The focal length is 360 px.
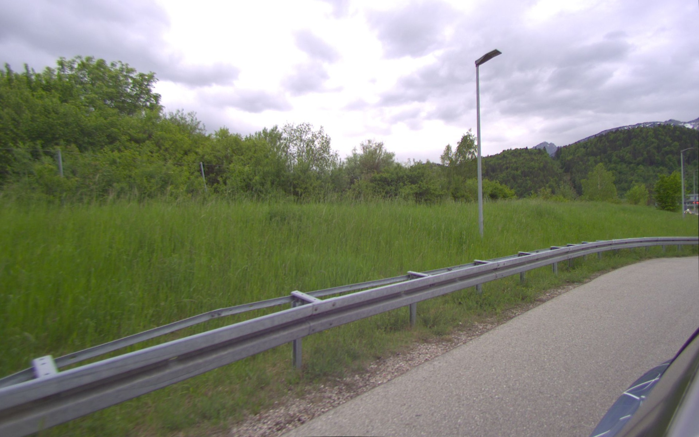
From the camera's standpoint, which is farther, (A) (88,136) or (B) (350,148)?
(B) (350,148)

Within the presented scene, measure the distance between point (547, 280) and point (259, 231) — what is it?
636 centimetres

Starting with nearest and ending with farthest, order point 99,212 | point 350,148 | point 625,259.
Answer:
1. point 99,212
2. point 625,259
3. point 350,148

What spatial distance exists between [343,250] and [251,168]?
8.04 m

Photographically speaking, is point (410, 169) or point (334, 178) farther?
point (410, 169)

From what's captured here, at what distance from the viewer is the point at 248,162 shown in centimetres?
1409

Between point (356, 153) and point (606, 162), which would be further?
point (606, 162)

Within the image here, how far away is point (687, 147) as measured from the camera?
98.2 feet

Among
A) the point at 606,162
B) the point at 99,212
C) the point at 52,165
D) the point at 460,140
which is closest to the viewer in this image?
the point at 99,212

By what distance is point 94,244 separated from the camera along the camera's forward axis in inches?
203

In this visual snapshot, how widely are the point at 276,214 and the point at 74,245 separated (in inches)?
143

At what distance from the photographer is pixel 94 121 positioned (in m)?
13.9

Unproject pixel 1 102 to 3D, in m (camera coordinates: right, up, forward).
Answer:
(-13.05, 4.08, 13.73)

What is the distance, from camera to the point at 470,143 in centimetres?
5076

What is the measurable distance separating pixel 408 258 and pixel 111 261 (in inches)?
212

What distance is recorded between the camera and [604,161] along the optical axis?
64.3 meters

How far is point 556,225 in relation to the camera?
52.3ft

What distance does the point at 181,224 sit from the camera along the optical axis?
6842 mm

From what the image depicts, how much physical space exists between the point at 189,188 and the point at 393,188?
1062cm

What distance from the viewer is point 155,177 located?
1102cm

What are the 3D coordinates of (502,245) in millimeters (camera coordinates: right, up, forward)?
(4761, -916, 10900)

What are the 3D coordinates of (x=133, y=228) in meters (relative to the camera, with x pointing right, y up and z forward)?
(-3.19, -0.21, 5.44)

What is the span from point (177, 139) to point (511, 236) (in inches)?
542
